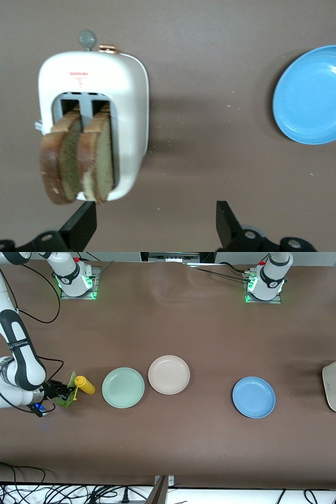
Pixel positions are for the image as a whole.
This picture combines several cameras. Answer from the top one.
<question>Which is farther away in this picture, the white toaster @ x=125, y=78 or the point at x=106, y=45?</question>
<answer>point at x=106, y=45</answer>
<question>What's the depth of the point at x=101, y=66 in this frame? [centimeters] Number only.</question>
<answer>25.2</answer>
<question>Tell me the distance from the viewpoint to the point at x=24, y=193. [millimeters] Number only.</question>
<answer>496</answer>
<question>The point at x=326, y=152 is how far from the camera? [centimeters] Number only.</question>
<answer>46.3</answer>
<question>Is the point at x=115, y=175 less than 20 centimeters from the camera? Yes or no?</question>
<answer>no</answer>
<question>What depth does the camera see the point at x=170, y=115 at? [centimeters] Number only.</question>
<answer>43.6</answer>
